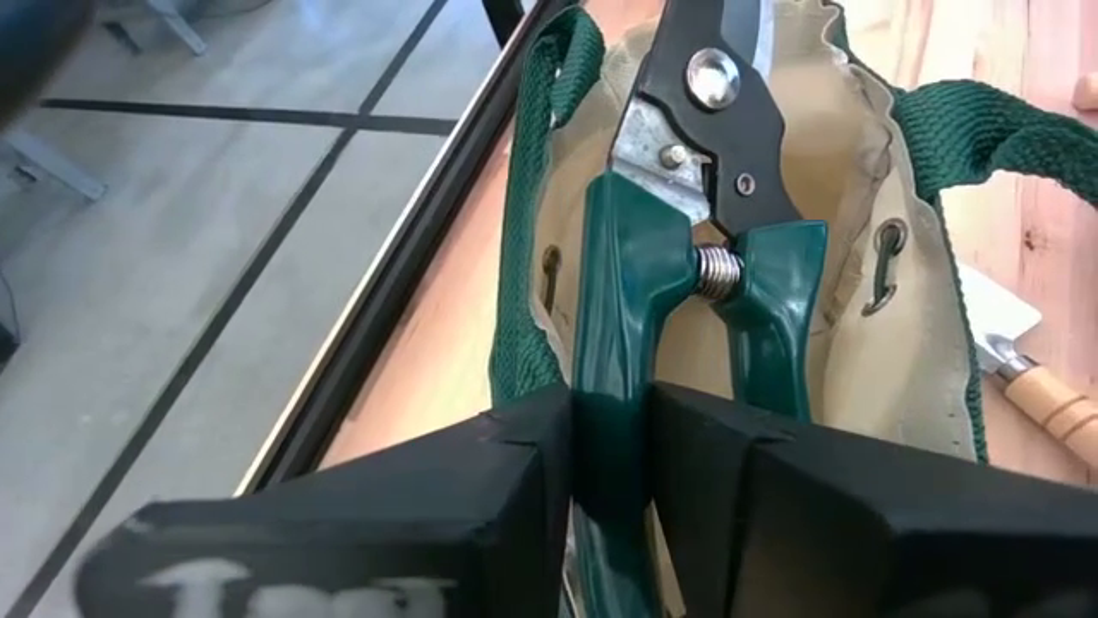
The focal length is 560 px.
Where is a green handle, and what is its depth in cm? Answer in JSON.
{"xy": [779, 249], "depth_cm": 10.6}
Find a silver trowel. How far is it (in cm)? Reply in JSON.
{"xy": [1054, 404], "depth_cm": 20.0}
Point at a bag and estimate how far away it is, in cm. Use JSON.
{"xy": [886, 145], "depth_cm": 11.9}
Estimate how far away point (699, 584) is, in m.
0.079
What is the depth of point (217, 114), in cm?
239.1
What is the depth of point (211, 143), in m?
2.280
